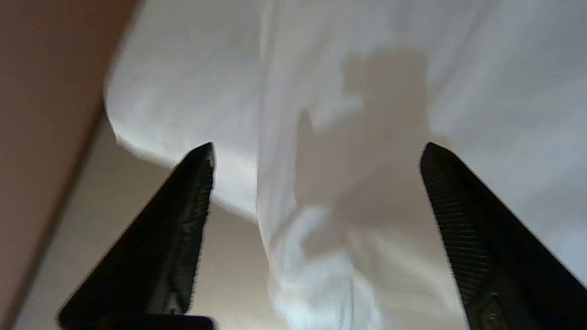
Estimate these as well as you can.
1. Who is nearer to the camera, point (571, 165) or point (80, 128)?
point (571, 165)
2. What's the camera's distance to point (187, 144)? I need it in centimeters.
51.6
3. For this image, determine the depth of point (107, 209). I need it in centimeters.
123.1
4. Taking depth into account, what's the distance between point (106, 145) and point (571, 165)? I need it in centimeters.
139.1
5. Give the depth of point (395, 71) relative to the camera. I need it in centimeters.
41.2
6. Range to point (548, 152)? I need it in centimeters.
33.6
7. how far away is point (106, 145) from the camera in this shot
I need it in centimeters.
132.5
